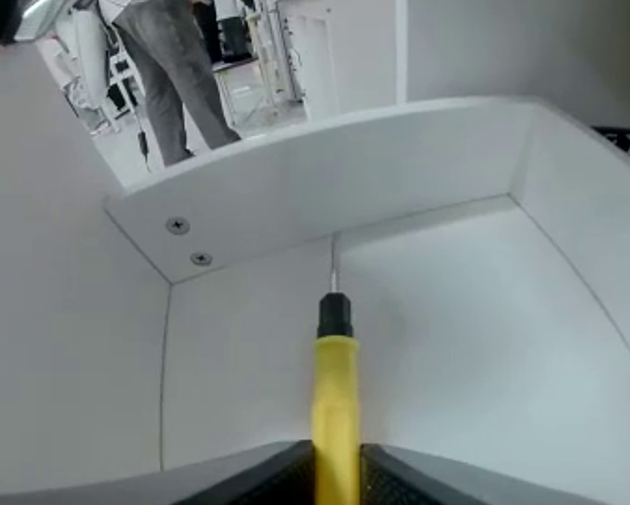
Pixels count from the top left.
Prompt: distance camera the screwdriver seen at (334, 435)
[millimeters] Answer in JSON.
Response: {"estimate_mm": 93}

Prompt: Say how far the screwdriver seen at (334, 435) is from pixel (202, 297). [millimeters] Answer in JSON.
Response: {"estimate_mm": 129}

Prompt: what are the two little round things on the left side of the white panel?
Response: they're cross-head screws set into the panel.

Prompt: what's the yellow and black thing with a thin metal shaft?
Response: a screwdriver

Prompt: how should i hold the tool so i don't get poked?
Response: by the handle, tip pointing away

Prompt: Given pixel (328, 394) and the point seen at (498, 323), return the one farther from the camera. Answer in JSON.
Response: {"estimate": "point seen at (498, 323)"}

